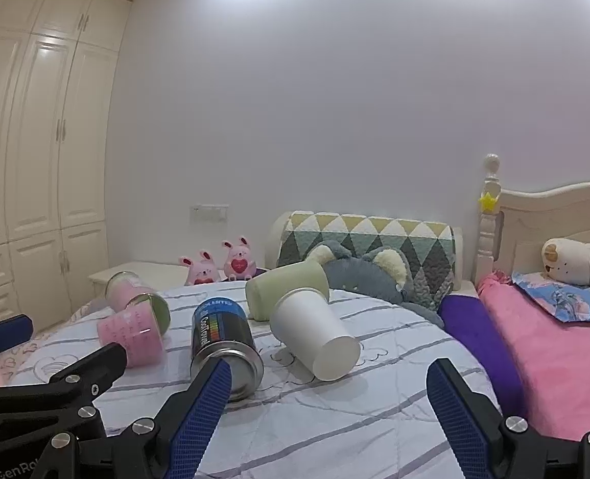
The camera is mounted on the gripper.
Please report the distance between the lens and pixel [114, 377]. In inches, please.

4.8

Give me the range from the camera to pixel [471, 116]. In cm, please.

106.4

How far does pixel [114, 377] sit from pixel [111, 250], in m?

2.178

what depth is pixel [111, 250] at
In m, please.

1.940

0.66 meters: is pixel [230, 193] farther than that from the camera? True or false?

True.

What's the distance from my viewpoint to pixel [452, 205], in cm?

114.5

